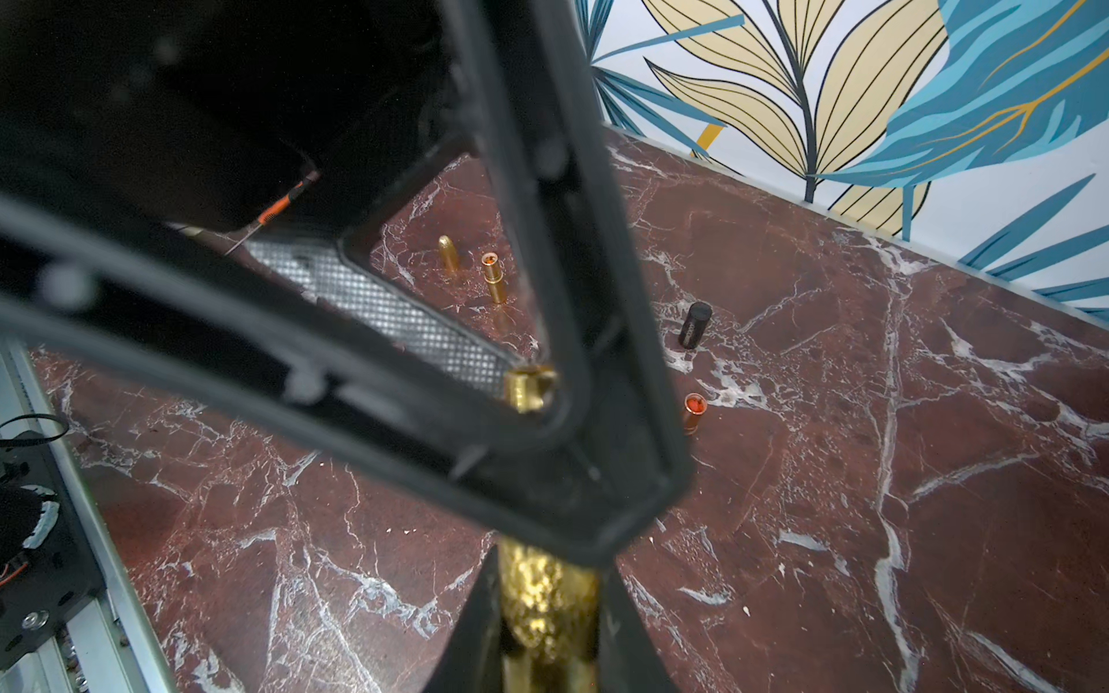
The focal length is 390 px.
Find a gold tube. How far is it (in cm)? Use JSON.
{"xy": [491, 263], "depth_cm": 39.5}
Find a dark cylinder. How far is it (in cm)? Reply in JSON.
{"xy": [699, 313], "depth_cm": 35.7}
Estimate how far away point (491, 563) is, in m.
0.084
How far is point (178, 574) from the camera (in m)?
0.318
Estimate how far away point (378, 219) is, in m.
0.087
